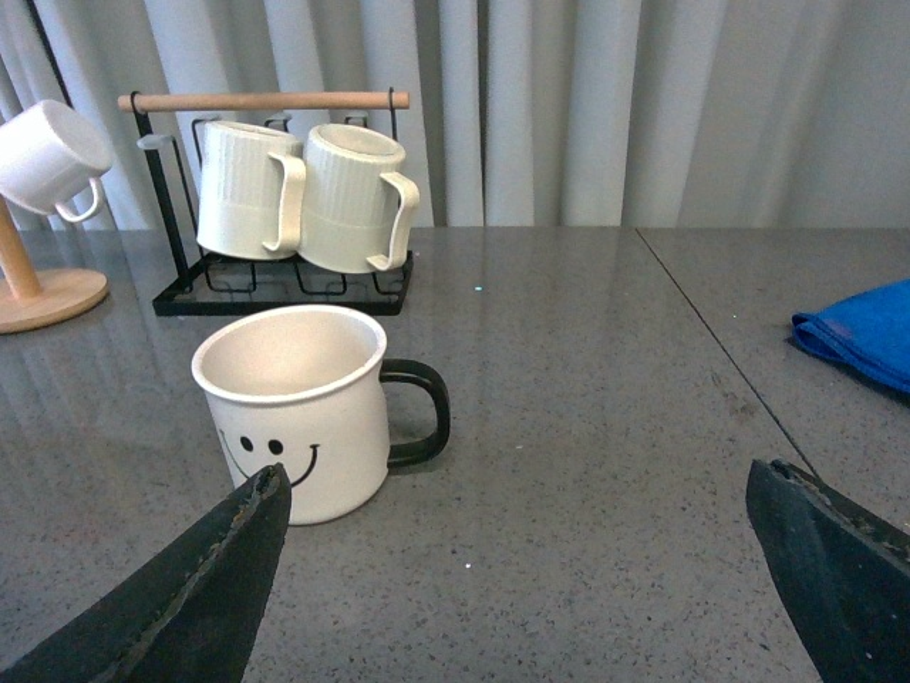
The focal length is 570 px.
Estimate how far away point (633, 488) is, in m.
0.314
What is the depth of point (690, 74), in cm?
62.6
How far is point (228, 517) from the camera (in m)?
0.083
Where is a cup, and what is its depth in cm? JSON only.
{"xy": [292, 376], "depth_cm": 33.5}
